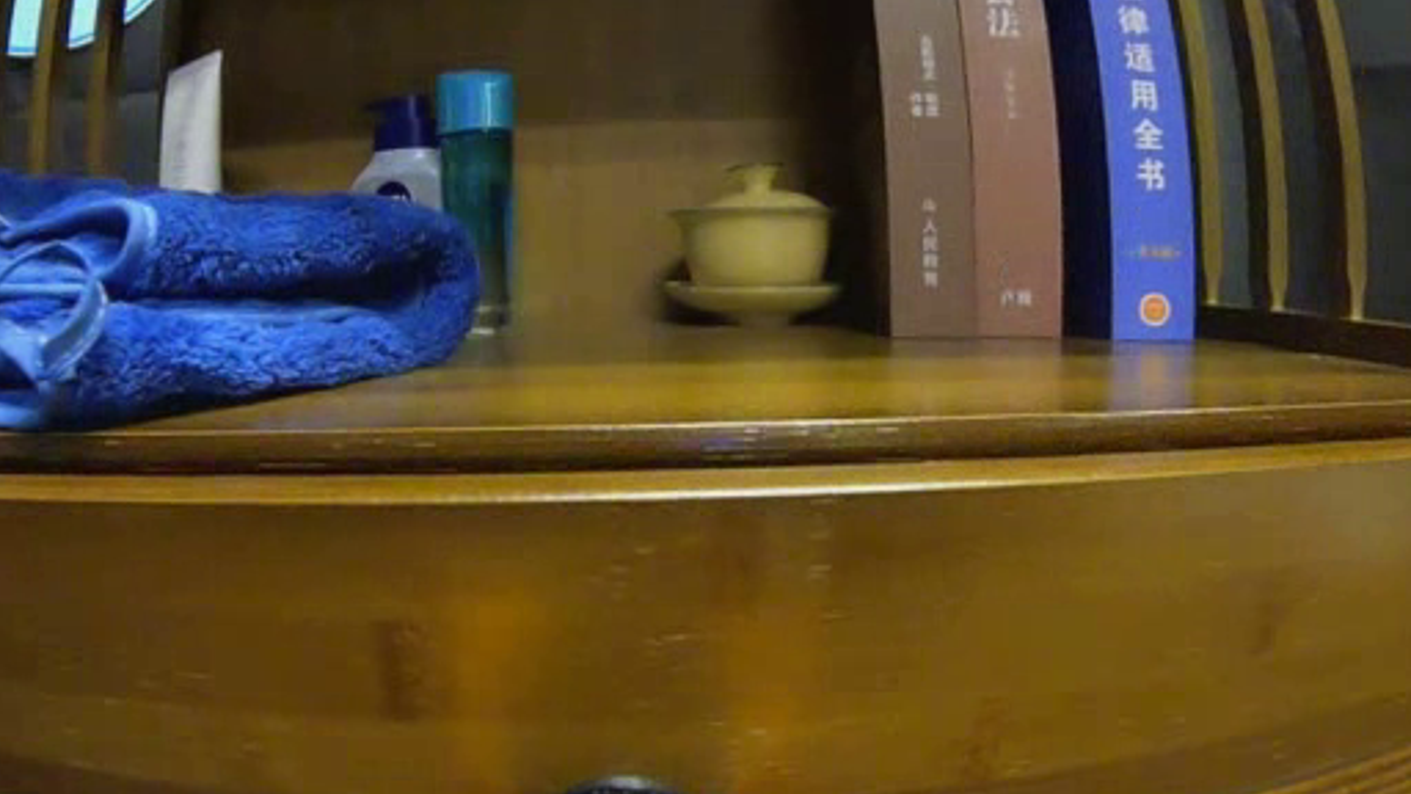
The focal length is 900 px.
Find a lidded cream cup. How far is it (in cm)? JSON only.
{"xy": [753, 241], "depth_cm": 38.8}
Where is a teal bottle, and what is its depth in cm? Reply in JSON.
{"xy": [475, 186], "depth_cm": 39.4}
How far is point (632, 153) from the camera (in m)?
0.471
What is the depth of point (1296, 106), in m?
0.268
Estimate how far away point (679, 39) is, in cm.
45.8
